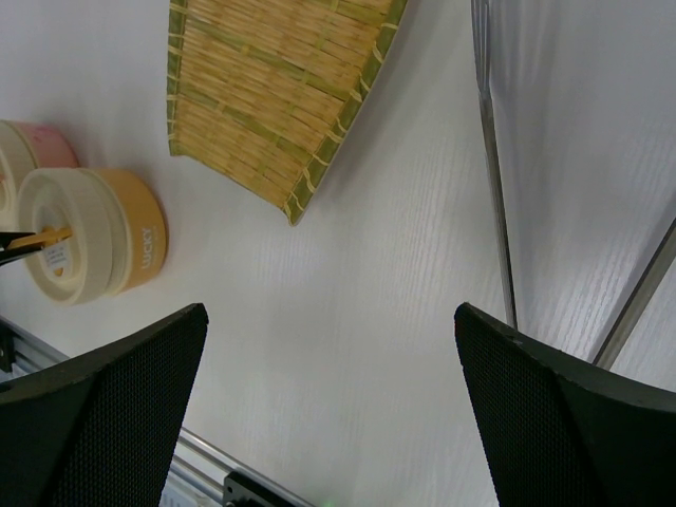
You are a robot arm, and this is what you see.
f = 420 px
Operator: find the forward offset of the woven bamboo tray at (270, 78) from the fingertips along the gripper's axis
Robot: 19.0 cm forward.
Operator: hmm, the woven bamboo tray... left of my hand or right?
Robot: I'd say left.
